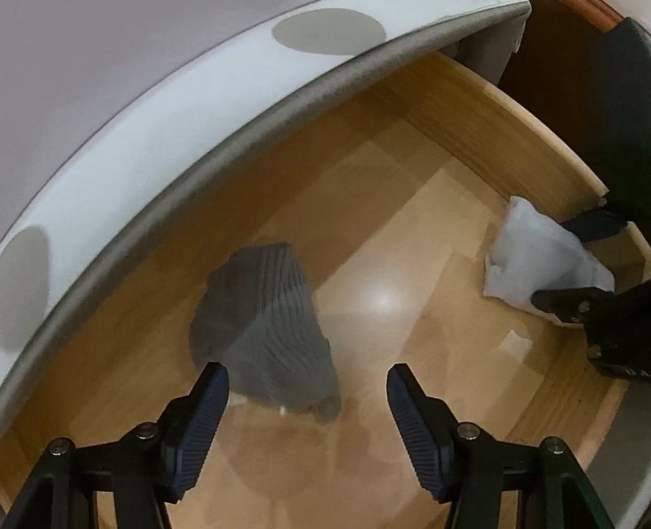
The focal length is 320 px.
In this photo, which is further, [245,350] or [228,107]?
[245,350]

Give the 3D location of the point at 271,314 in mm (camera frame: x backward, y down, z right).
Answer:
(-151, 24, -26)

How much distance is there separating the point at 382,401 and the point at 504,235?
125 millimetres

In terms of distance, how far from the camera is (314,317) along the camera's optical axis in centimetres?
16.2

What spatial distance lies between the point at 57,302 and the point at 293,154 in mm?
208

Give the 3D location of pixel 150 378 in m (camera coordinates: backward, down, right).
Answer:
(-0.174, 0.074, -0.113)

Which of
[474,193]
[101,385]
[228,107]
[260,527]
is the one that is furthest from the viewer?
[474,193]

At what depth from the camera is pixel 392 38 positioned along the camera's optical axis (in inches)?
2.95

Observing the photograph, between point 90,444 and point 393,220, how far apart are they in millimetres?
273

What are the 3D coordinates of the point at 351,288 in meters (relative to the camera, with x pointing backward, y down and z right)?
(-0.198, 0.015, 0.016)

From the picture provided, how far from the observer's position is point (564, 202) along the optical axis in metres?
0.173

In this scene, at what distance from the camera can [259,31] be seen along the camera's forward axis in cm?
7.4

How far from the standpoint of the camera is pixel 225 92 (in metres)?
0.066

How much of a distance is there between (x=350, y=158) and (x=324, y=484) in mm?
224

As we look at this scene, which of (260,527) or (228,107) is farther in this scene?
(260,527)

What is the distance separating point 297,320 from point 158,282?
0.111 metres

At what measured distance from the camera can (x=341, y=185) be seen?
224mm

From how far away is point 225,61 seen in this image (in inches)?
2.75

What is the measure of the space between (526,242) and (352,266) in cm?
11.1

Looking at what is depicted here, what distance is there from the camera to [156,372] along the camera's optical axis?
17.6cm

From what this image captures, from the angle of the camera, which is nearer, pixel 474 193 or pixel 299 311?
pixel 299 311

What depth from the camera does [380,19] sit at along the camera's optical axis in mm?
78

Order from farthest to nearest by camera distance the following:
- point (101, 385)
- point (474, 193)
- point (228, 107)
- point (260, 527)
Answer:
point (474, 193)
point (101, 385)
point (260, 527)
point (228, 107)
